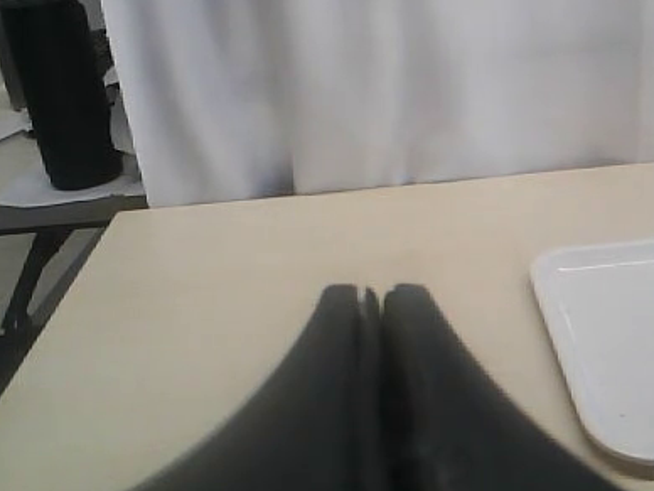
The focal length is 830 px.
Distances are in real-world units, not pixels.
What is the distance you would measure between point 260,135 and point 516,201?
238 millimetres

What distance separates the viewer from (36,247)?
1127mm

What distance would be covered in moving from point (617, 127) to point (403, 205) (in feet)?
0.667

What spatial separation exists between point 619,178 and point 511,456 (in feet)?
2.259

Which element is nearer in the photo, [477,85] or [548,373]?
[548,373]

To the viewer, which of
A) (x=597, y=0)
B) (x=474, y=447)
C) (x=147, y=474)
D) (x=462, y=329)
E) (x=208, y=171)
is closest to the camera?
(x=474, y=447)

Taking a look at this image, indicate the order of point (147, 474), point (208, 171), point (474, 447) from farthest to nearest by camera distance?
point (208, 171) → point (147, 474) → point (474, 447)

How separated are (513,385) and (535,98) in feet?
1.011

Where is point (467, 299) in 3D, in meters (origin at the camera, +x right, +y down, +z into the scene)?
(0.099, 0.038, 0.582)

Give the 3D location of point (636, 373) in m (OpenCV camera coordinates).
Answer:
(0.180, 0.074, 0.484)

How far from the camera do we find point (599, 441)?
0.433 metres

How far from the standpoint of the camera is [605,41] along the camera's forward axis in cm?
67.5

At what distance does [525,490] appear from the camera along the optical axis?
6.8 centimetres

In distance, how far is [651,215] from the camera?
0.650 meters

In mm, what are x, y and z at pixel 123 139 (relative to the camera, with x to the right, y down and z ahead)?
(-218, -115, 906)

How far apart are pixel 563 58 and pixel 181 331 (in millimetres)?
383

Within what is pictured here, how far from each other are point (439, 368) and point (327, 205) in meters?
0.658

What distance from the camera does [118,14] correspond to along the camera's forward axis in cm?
69.6

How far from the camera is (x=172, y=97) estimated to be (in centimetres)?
73.4

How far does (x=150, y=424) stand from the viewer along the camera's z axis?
517 mm

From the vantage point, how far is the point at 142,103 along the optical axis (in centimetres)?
74.1

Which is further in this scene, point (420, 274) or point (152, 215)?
point (152, 215)

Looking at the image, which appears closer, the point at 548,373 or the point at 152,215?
the point at 548,373
